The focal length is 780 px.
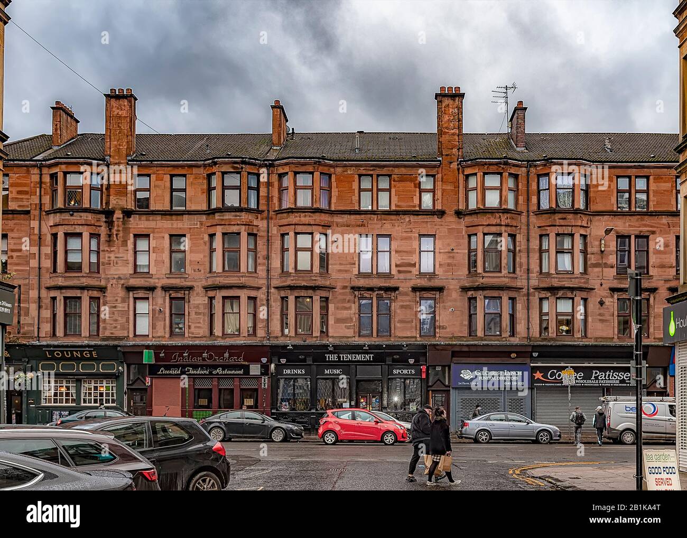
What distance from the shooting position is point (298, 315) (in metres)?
40.7

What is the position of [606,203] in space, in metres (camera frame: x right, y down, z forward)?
(13.77, -3.42, 40.88)

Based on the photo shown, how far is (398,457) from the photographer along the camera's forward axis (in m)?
25.3

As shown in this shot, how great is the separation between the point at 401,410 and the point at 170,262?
47.1 ft

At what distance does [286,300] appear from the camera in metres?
40.8

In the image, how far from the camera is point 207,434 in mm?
13875

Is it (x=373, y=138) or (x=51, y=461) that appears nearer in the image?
(x=51, y=461)

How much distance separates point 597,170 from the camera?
40.8 meters

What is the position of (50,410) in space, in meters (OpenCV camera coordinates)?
(-15.06, 7.27, 40.12)

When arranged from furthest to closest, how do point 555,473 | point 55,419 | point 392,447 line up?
point 55,419, point 392,447, point 555,473

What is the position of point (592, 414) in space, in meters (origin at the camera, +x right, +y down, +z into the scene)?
(12.91, 7.52, 40.44)

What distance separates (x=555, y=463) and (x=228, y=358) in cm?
2083

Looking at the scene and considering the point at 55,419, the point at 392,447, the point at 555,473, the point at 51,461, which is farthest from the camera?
the point at 55,419

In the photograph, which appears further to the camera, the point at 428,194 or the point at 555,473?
the point at 428,194

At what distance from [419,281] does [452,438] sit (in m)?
8.75

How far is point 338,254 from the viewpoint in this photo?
41000 millimetres

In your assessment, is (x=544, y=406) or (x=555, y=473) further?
(x=544, y=406)

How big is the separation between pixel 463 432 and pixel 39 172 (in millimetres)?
25567

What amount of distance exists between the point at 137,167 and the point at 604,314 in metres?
25.6

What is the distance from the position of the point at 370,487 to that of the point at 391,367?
2356 centimetres

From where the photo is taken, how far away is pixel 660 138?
4434cm

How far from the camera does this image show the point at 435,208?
41156 millimetres

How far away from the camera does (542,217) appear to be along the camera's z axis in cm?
4084
